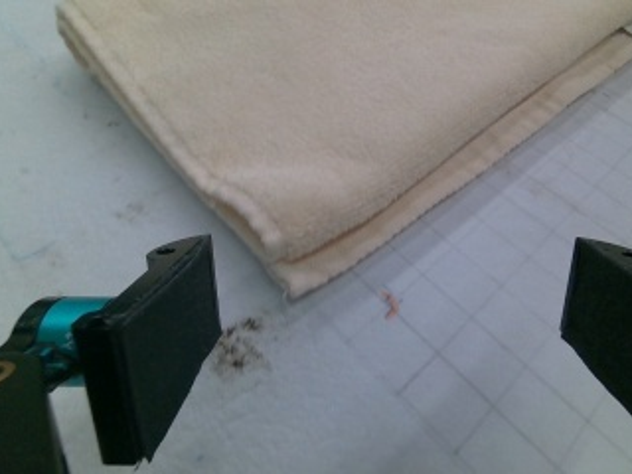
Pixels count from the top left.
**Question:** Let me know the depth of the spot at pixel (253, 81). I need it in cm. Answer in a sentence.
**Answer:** The camera sees the spot at pixel (253, 81) at a depth of 18.8 centimetres.

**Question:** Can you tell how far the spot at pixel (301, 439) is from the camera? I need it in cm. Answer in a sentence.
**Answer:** From the lens, the spot at pixel (301, 439) is about 12.8 centimetres away.

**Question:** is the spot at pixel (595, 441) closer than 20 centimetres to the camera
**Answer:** Yes.

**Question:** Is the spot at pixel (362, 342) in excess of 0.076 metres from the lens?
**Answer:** Yes.

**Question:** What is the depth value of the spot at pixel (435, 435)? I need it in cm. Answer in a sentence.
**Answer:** The spot at pixel (435, 435) sits 12.9 centimetres from the camera.

